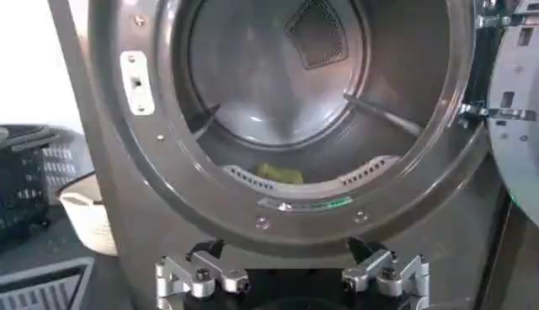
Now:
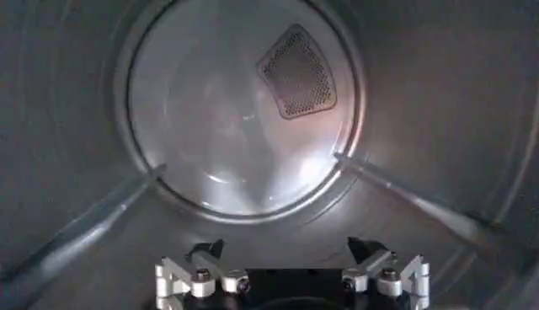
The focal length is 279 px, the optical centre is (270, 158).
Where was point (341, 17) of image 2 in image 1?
out of view
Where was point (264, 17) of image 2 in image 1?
out of view
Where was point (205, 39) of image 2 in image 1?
out of view
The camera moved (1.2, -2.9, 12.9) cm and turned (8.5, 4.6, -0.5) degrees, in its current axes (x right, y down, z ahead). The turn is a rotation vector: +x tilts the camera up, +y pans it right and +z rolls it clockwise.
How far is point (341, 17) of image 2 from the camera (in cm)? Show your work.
In image 1: out of view, so can't triangulate
Depth by eye ≈ 70.2 cm
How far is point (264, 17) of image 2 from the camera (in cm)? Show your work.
In image 1: out of view, so can't triangulate
Depth by eye ≈ 71.8 cm
